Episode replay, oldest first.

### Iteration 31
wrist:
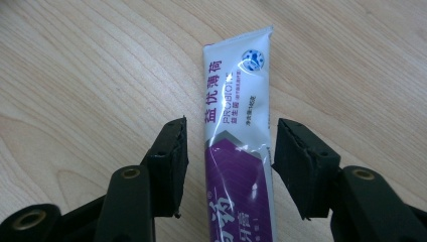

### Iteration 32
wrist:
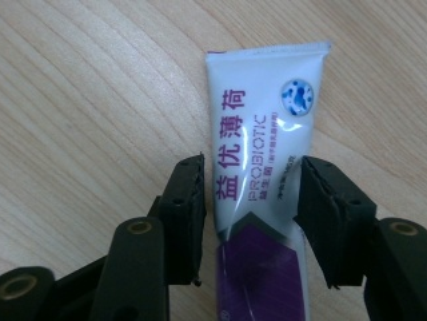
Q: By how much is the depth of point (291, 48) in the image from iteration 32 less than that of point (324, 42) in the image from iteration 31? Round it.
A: 5 centimeters
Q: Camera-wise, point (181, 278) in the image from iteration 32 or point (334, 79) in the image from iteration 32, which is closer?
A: point (181, 278) in the image from iteration 32

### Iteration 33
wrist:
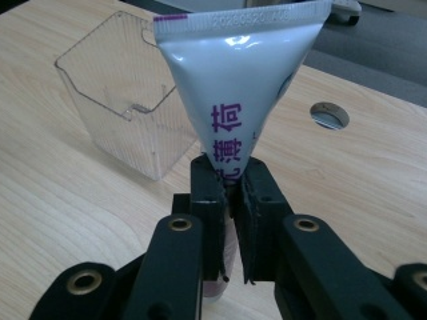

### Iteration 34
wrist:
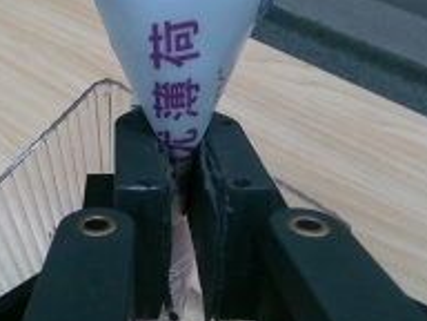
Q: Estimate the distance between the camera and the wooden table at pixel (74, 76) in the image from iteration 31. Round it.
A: roughly 14 centimeters
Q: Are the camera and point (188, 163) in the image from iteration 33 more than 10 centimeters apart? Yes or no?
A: yes
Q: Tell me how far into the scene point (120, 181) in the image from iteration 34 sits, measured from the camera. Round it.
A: roughly 8 centimeters
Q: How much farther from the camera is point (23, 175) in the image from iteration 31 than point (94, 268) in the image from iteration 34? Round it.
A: 7 centimeters
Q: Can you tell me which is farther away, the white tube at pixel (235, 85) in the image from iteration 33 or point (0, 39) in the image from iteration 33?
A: point (0, 39) in the image from iteration 33
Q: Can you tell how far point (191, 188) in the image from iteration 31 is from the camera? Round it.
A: roughly 13 centimeters
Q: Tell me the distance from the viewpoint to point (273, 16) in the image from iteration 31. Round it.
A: roughly 15 centimeters
